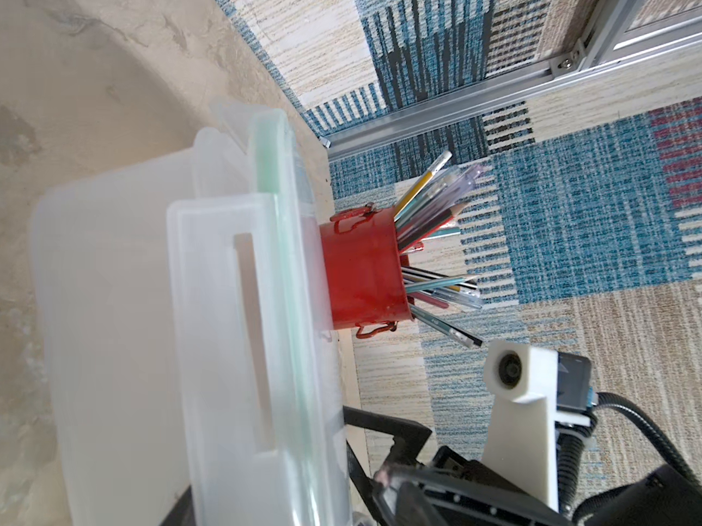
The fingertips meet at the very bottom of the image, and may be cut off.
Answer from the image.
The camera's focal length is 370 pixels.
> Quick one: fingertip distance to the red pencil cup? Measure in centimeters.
20.7 centimetres
